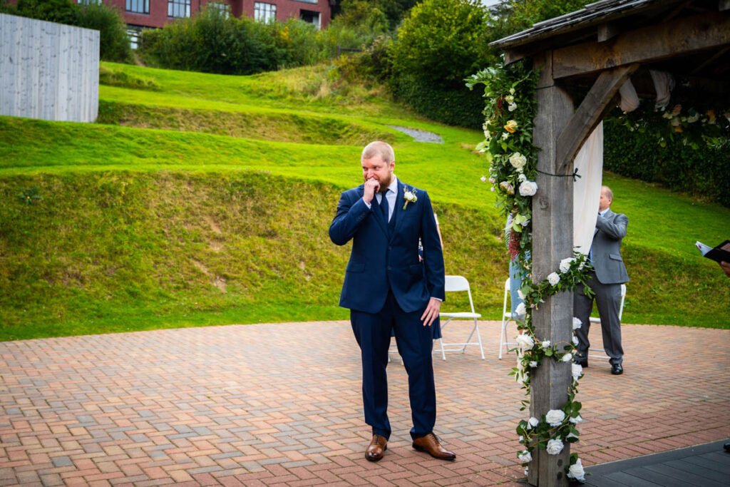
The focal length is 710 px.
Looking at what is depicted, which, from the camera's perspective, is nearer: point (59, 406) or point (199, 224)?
point (59, 406)

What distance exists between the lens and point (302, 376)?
8398 millimetres

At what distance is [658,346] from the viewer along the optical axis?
435 inches

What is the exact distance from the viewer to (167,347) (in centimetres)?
997

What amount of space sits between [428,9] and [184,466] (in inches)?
1258

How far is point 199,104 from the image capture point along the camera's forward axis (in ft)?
85.3

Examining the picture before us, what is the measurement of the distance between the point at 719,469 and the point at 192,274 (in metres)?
10.3

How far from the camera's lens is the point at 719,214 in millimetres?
21375

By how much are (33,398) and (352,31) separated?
40573 millimetres

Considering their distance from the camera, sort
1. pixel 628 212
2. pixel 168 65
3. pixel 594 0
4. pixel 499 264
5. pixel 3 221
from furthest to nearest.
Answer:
pixel 168 65 → pixel 594 0 → pixel 628 212 → pixel 499 264 → pixel 3 221

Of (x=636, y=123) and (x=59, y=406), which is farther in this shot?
(x=59, y=406)

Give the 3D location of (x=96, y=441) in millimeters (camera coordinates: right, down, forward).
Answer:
(-2165, 1593, 5758)

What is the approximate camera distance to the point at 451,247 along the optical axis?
53.2 feet

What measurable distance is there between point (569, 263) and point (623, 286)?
6764 mm

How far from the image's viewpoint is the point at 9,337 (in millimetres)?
10289

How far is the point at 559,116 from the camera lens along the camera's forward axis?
4.91m

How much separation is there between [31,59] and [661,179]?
20146mm

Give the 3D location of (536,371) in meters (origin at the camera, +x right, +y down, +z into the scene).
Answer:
(1.23, 0.91, 5.11)

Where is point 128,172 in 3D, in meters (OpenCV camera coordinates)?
(-5.10, -1.52, 15.41)

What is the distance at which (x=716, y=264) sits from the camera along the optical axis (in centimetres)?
1666

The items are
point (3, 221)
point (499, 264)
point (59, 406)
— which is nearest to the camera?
point (59, 406)

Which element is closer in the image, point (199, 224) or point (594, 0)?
point (199, 224)

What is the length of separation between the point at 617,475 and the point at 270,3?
57.8 meters
